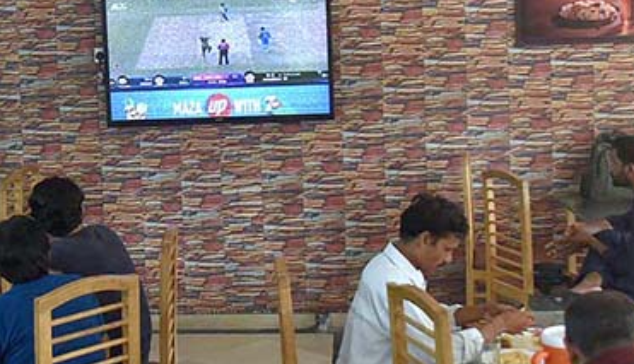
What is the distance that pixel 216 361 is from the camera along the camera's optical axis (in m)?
5.99

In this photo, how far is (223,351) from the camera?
6186mm

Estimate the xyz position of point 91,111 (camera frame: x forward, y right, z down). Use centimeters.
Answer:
(667, -124, -39)

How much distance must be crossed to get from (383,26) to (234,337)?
1.83 meters

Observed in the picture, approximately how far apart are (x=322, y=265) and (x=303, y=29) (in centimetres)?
129

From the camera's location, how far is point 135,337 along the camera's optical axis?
134 inches

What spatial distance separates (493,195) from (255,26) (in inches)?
63.3

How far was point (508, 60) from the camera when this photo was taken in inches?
259

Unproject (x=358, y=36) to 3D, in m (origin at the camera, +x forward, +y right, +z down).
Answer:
(6.57, 0.21, -0.77)

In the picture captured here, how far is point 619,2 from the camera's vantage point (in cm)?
653

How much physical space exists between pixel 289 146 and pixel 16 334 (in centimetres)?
352

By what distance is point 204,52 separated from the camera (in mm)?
6549

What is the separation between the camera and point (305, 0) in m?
6.50

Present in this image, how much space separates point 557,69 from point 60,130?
2690 mm

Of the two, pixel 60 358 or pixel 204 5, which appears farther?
pixel 204 5

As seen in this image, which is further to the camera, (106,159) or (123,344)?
(106,159)

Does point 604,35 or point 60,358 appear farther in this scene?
point 604,35

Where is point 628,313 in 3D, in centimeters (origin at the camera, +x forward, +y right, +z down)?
(239, 58, 25)

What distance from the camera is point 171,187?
6.70m

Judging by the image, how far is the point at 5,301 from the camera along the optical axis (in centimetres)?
326

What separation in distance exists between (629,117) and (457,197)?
98 centimetres
